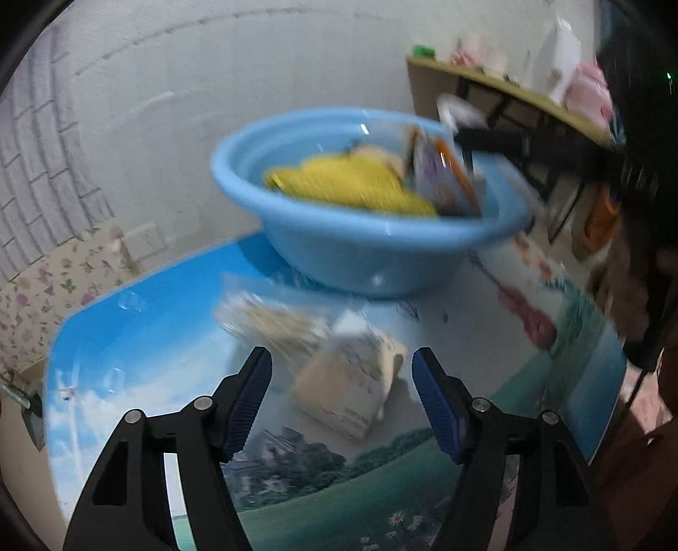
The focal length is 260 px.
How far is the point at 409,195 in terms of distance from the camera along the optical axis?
11.0cm

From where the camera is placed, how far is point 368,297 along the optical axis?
0.195 metres

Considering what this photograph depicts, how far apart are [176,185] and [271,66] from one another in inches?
14.59

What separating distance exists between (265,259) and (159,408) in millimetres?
153

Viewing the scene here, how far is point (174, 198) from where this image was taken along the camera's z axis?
0.545 metres

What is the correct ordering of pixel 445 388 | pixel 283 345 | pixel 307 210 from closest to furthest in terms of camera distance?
1. pixel 445 388
2. pixel 307 210
3. pixel 283 345

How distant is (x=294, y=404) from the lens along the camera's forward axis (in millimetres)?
144

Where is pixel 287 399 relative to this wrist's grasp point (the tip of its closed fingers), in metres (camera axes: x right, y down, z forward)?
(-0.032, 0.036, 0.015)

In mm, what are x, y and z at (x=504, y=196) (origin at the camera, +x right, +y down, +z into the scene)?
(136, -72, 176)

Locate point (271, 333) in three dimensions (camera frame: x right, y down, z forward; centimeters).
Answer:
(-4.2, 3.1, 15.4)

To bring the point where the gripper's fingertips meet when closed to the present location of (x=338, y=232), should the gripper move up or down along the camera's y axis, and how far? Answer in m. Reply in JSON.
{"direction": "up", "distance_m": 0.055}

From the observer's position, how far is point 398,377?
157 mm

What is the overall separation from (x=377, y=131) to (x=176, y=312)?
0.831 feet

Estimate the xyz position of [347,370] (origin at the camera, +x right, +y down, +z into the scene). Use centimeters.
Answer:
(0.4, 4.7, 13.4)

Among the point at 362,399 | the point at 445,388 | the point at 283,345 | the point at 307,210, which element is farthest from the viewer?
the point at 283,345

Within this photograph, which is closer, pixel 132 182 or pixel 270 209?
pixel 270 209

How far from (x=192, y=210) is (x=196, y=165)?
0.431ft

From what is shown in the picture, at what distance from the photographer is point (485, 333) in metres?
0.180

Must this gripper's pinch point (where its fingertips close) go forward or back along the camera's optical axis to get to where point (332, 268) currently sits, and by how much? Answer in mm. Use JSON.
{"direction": "forward", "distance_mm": 26}

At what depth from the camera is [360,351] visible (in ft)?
0.459

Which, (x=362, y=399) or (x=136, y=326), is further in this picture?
(x=136, y=326)

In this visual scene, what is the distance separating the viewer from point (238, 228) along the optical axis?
28.55 inches

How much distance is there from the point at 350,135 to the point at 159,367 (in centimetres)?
29.6

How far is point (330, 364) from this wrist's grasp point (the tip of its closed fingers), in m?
0.012

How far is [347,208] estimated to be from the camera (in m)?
0.109

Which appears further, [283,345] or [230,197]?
[283,345]

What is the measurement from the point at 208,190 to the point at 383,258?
62.8 centimetres
